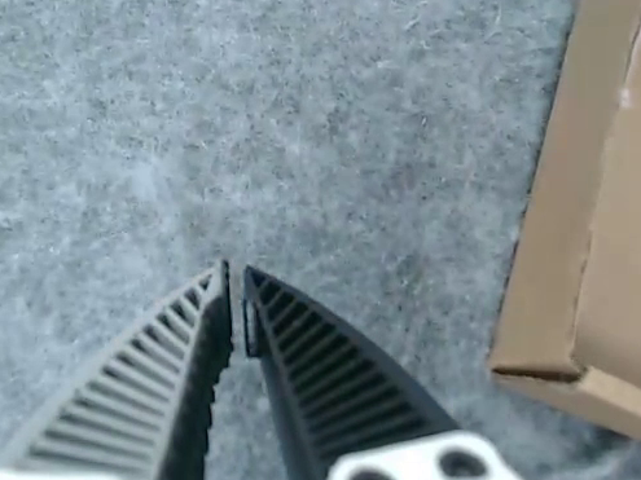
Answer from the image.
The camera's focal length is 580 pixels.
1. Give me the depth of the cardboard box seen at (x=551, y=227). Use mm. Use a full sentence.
In this image, the depth of the cardboard box seen at (x=551, y=227) is roughly 165 mm.
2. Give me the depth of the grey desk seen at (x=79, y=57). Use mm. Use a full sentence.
In this image, the depth of the grey desk seen at (x=79, y=57) is roughly 171 mm.
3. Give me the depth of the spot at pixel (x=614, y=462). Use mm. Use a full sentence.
In this image, the depth of the spot at pixel (x=614, y=462) is roughly 174 mm.
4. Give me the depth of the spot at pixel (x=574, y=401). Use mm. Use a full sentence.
In this image, the depth of the spot at pixel (x=574, y=401) is roughly 146 mm.
